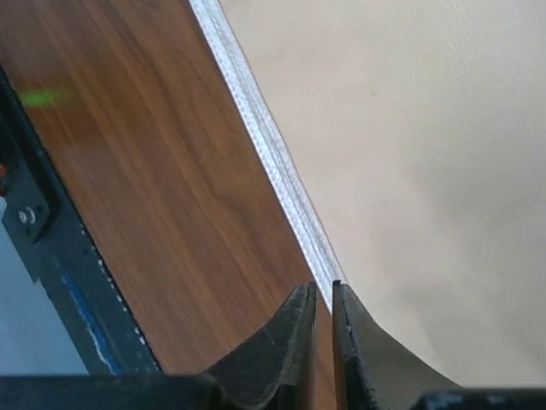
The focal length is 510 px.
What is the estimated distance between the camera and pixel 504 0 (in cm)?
14.4

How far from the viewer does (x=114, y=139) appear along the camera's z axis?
319 mm

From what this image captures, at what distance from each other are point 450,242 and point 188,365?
0.217 meters

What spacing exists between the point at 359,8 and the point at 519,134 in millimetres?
71

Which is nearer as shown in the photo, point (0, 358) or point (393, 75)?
point (393, 75)

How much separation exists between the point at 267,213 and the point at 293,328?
0.138 metres

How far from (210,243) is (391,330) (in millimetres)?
116

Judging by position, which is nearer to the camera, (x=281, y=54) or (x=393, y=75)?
(x=393, y=75)

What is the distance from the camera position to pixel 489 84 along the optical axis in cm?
15.2

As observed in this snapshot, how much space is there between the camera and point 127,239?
342 mm

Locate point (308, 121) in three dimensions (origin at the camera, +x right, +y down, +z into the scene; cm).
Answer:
(1.5, -3.4, 20.6)

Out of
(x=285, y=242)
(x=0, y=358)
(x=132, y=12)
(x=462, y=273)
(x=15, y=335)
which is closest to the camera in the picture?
(x=462, y=273)

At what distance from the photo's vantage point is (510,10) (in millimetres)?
143

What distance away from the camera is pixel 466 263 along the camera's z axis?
173 mm

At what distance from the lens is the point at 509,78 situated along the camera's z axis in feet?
0.485

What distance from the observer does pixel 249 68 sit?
8.74 inches

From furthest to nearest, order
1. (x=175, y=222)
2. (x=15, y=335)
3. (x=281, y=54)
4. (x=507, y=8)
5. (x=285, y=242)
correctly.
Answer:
(x=15, y=335), (x=175, y=222), (x=285, y=242), (x=281, y=54), (x=507, y=8)

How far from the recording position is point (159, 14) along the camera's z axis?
25.8 centimetres

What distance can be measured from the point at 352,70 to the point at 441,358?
116 millimetres

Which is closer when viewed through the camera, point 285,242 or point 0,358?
point 285,242

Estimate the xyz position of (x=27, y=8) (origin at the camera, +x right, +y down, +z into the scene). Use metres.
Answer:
(-0.158, -0.128, 0.350)

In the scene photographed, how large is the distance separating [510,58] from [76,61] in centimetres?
26.6

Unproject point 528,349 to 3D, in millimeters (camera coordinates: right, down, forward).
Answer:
(89, 50, 163)
